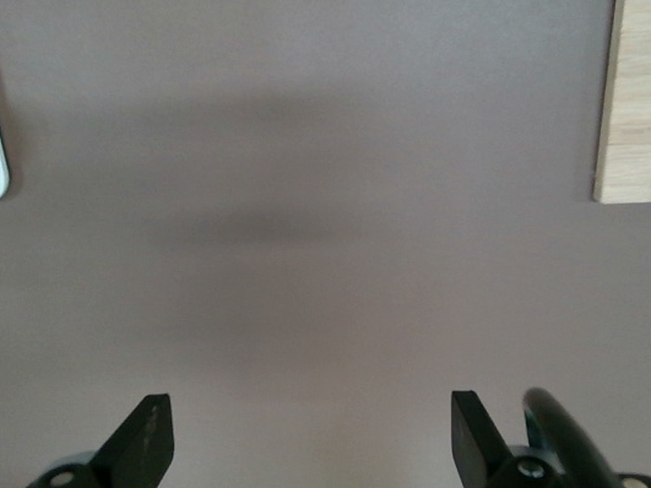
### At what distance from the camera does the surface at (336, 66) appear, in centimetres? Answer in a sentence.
The distance between the lens and the surface at (336, 66) is 41.3 centimetres.

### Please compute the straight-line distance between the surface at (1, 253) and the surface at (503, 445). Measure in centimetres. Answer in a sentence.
The surface at (1, 253) and the surface at (503, 445) sit about 54.6 centimetres from each other.

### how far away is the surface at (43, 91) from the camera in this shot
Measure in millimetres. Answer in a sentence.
Seen from the camera, the surface at (43, 91) lies at a depth of 440 millimetres.

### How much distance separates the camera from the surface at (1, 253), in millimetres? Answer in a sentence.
From the lens, the surface at (1, 253) is about 504 millimetres away.

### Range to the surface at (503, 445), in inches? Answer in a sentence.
The surface at (503, 445) lies at roughly 4.6 inches from the camera.

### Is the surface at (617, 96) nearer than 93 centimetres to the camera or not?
yes

